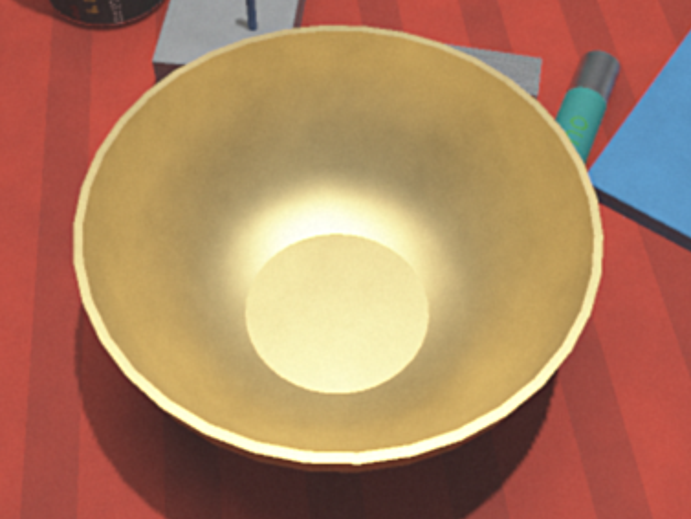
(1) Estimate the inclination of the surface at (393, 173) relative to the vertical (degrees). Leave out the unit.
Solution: 44
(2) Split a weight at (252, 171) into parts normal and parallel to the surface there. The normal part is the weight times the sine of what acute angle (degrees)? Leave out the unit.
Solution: 41
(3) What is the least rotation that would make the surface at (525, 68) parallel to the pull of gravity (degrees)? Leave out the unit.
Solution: 90
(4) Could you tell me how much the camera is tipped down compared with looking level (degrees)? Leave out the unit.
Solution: 58
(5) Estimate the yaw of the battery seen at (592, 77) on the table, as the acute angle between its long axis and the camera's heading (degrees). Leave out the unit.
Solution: 22
